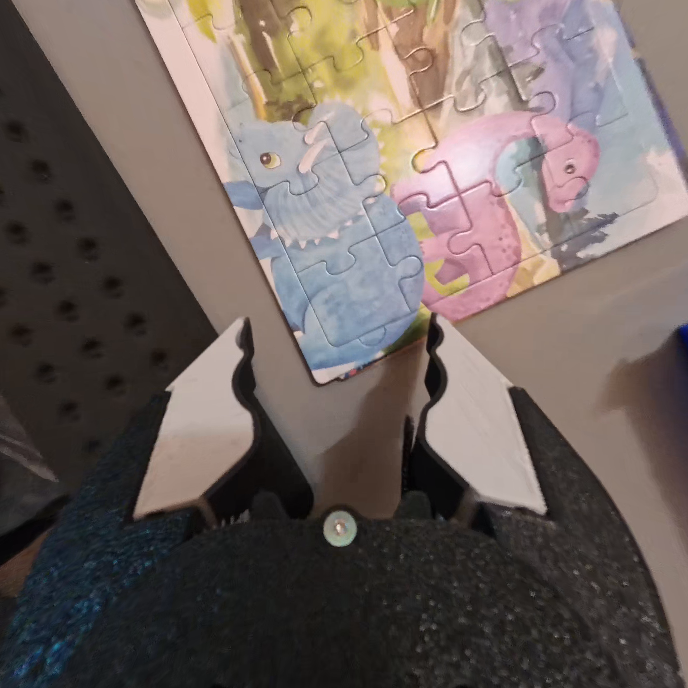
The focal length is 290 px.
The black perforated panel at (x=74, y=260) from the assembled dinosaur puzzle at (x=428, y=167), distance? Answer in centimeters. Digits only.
18.6
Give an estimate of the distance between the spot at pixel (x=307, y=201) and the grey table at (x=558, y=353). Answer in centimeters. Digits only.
16.3
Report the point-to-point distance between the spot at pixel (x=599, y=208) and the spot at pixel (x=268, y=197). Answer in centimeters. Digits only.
18.0
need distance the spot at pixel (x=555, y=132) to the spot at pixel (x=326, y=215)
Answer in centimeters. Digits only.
13.0
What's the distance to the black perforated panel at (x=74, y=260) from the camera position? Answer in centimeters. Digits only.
14.1
